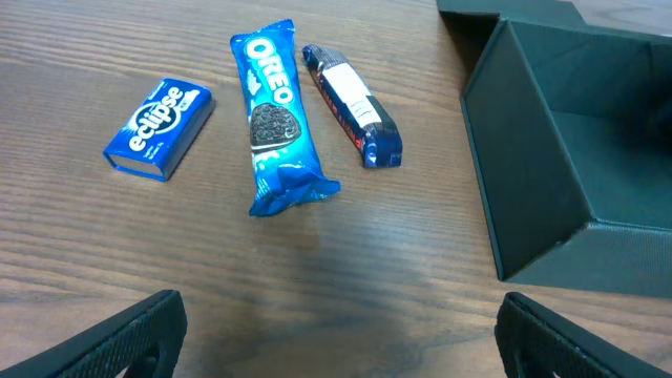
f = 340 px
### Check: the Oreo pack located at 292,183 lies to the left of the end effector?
Yes

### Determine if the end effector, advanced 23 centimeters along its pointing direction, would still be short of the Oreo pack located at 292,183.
No

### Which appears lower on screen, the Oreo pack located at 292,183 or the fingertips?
The fingertips

